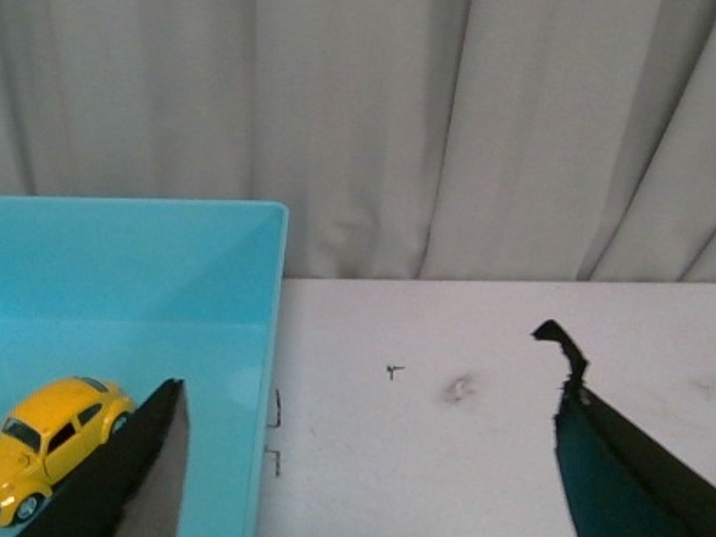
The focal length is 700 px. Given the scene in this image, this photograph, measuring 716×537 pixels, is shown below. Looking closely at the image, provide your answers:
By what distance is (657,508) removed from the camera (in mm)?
80

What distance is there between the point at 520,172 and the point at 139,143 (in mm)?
273

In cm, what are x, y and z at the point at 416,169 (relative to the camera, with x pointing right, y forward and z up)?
(4.2, 51.1, 7.2)

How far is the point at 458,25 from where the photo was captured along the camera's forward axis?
45.9cm

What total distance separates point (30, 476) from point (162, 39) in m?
0.273

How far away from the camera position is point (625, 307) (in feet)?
1.887

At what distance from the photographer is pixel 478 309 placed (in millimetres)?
558

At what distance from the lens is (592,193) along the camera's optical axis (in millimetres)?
533

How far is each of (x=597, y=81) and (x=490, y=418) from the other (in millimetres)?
231

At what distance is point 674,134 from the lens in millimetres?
501

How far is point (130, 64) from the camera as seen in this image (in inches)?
17.33

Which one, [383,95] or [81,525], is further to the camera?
[383,95]

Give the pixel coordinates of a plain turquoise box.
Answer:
(109,237)

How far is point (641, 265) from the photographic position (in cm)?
59.6

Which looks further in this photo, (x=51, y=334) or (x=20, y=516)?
(x=51, y=334)

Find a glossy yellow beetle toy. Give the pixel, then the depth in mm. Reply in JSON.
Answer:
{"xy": [41, 448], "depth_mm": 362}

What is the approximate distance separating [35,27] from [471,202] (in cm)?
32.8

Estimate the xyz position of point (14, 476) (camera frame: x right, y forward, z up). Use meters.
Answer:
(-0.178, 0.353, -0.108)

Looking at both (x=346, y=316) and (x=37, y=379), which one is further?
(x=346, y=316)
